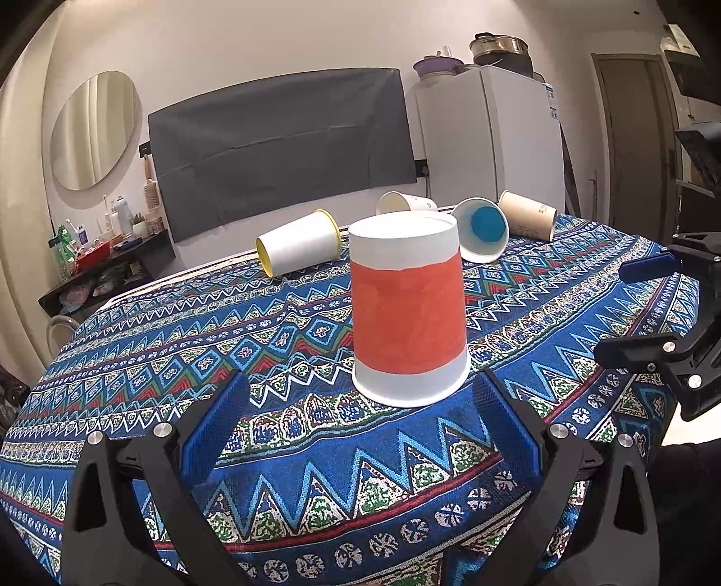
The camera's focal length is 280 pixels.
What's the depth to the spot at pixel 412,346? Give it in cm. 12.7 centimeters
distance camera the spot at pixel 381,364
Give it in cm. 13.7 centimeters
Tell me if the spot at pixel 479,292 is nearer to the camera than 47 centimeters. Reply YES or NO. YES
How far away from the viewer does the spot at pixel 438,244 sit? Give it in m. 0.111 meters
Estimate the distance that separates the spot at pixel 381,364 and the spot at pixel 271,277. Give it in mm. 261 millimeters
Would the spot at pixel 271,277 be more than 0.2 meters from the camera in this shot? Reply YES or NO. YES
